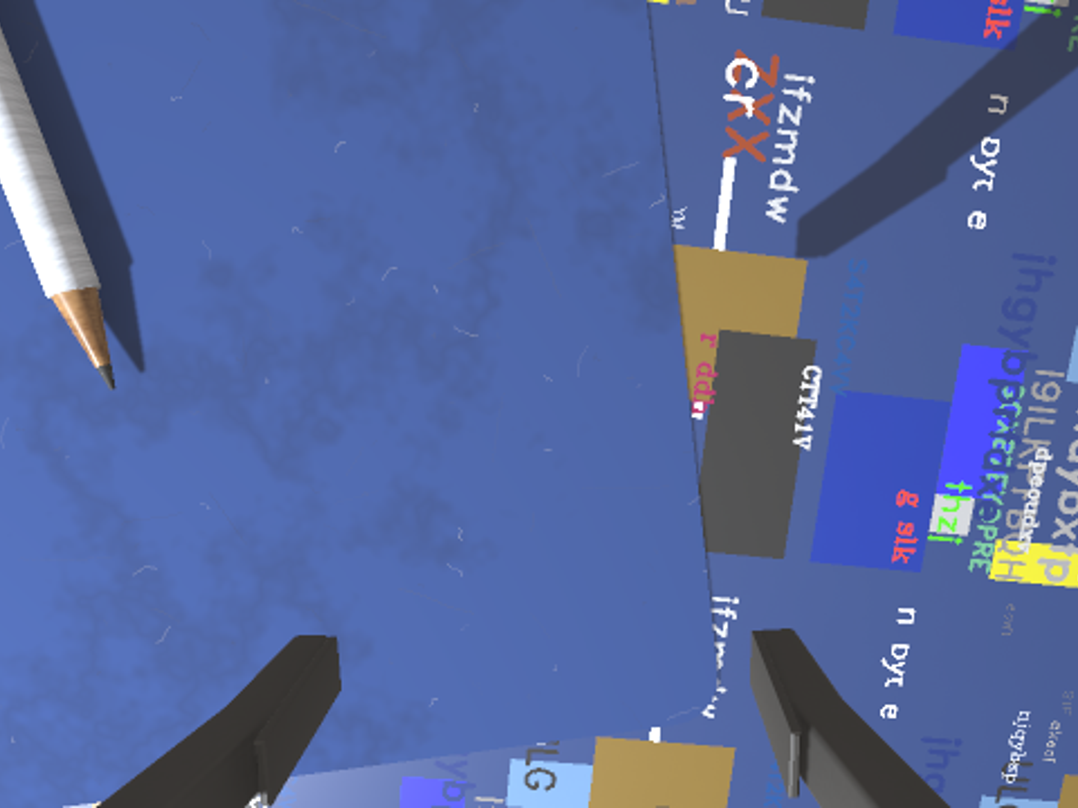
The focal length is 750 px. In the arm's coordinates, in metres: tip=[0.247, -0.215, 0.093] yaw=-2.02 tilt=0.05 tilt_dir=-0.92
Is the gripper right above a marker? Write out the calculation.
Marker: pixel (25, 169)
Going straight down, the gripper lands at: (563, 491)
Error right in the image ≈ -0.135 m
Error up in the image ≈ 0.091 m
Image right, in the arm's axes = (cos(yaw), sin(yaw)) = (cos(-2.02), sin(-2.02)) = (-0.434, -0.901)
Image up, in the arm's axes = (-sin(yaw), cos(yaw)) = (0.901, -0.434)
Move = error right * image right + error up * image up = -0.135 * (-0.434, -0.901) + 0.091 * (0.901, -0.434) = (0.141, 0.082) m
Target = tip + move = (0.247, -0.215) + (0.141, 0.082) = (0.388, -0.133) m
Length of the move = sqrt(0.141^2 + 0.082^2) = 0.163 m
Lined up (within 0.02 m)? 0.163 >= 0.02, so no
